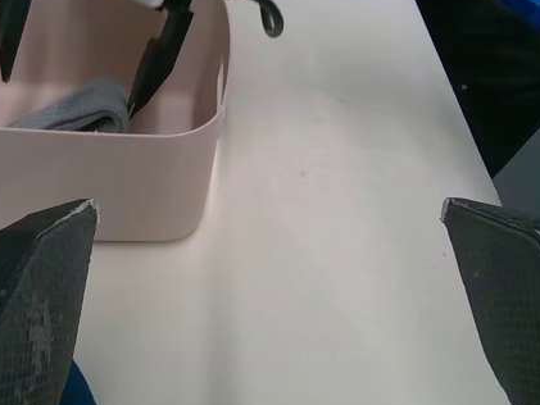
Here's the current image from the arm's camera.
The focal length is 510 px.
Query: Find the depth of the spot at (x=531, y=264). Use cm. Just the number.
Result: 7.5
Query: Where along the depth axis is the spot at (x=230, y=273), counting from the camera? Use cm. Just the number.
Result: 31.0
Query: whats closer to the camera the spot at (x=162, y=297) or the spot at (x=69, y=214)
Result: spot at (x=69, y=214)
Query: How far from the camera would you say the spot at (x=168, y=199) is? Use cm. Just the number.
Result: 27.3
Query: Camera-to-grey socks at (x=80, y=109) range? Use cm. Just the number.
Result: 30.8
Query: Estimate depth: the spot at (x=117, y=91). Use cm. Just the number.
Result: 31.9
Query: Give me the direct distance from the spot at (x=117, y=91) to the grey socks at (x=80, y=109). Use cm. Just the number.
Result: 2.7
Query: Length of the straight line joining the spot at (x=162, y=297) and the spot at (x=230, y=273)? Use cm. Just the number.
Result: 4.3
